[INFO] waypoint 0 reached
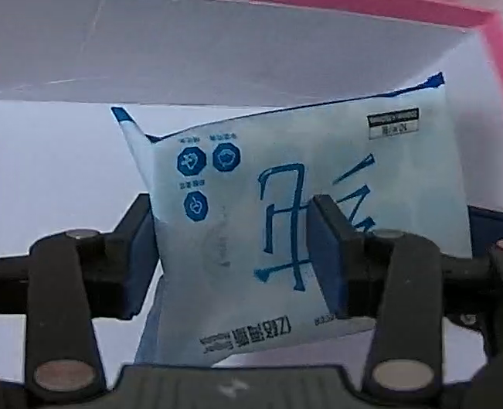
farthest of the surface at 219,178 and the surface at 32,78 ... The surface at 32,78
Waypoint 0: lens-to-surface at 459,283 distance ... 9.6cm
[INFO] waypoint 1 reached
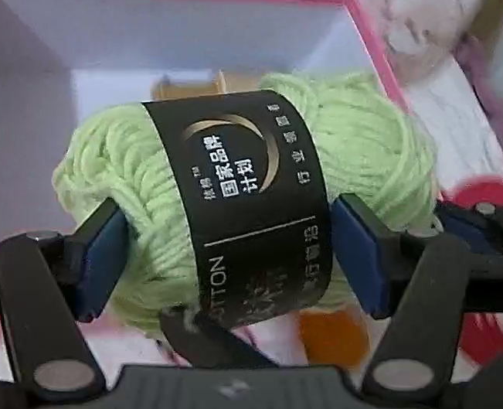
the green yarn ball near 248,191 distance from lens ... 13.7cm
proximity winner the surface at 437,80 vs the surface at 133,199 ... The surface at 133,199
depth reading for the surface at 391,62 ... 50.5cm
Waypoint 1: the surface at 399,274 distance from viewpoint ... 10.7cm
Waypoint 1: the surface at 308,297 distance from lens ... 15.0cm
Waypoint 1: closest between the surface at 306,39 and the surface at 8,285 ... The surface at 8,285
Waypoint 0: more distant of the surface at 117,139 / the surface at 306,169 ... The surface at 117,139
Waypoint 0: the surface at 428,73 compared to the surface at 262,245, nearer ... The surface at 262,245
